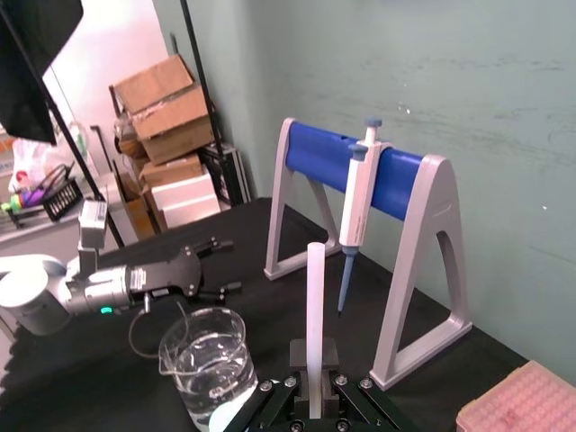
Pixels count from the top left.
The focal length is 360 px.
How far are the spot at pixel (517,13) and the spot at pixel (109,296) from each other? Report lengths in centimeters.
They're about 73.4 cm apart.

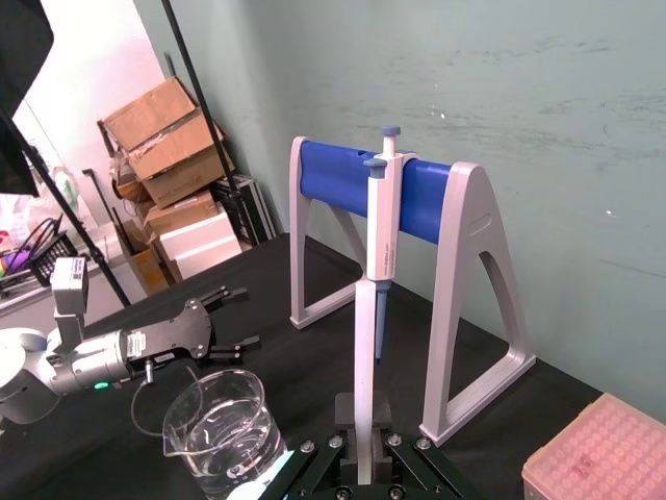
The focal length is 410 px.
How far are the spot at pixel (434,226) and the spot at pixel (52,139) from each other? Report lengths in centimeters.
They're about 244.6 cm apart.

